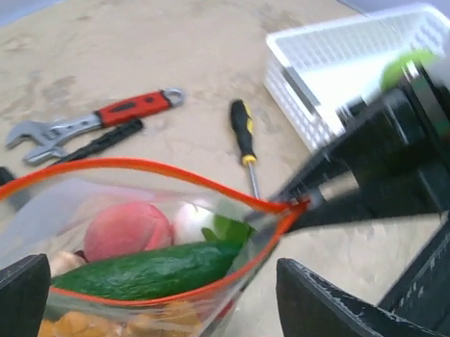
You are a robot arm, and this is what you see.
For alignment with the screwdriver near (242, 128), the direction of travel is right.
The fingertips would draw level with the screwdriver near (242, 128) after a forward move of 0.364 metres.
